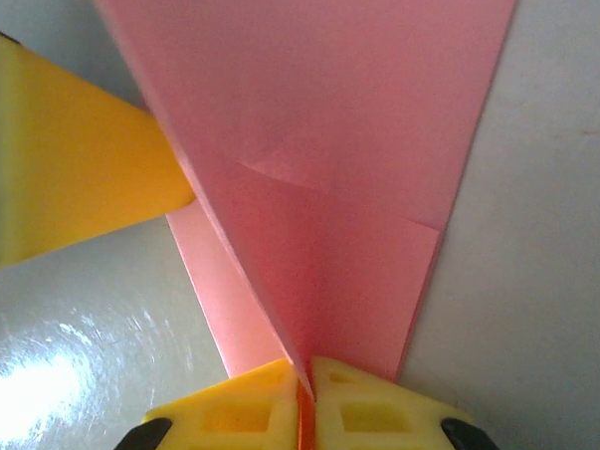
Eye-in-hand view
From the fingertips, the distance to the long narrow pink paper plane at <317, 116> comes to 60mm.
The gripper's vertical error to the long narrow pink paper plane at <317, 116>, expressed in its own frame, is 57mm up.
